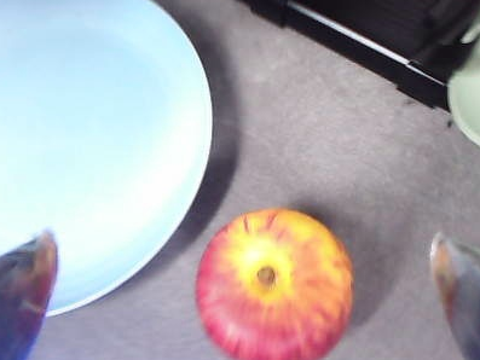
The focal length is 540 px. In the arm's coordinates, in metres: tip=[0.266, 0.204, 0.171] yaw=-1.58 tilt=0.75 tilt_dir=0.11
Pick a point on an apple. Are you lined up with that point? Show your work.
Apple: at (272, 289)
Spot straight below the gripper: (270, 292)
Offset right in the image ≈ 0.002 m
Offset up in the image ≈ 0.001 m
Image right, in the arm's axes = (cos(yaw), sin(yaw)) = (cos(-1.58), sin(-1.58)) = (-0.009, -1.000)
Image up, in the arm's axes = (-sin(yaw), cos(yaw)) = (1.000, -0.009)
Move = offset right × image right + offset up × image up = 0.002 × (-0.009, -1.000) + 0.001 × (1.000, -0.009) = (0.001, -0.002) m
Target = tip + move = (0.266, 0.204) + (0.001, -0.002) = (0.267, 0.202) m
Distance to move = √(0.001² + (-0.002)²) = 0.002 m
Lined up (within 0.02 m)? 0.002 < 0.02, so yes
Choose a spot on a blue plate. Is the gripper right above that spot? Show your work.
Blue plate: at (33, 139)
Spot straight below the gripper: (270, 292)
Offset right in the image ≈ -0.142 m
Offset up in the image ≈ 0.093 m
Image right, in the arm's axes = (cos(yaw), sin(yaw)) = (cos(-1.58), sin(-1.58)) = (-0.009, -1.000)
Image up, in the arm's axes = (-sin(yaw), cos(yaw)) = (1.000, -0.009)
Move = offset right × image right + offset up × image up = -0.142 × (-0.009, -1.000) + 0.093 × (1.000, -0.009) = (0.094, 0.141) m
Target = tip + move = (0.266, 0.204) + (0.094, 0.141) = (0.360, 0.345) m
Distance to move = √(0.094² + 0.141²) = 0.169 m
Lined up (within 0.02 m)? 0.169 ≥ 0.02, so no
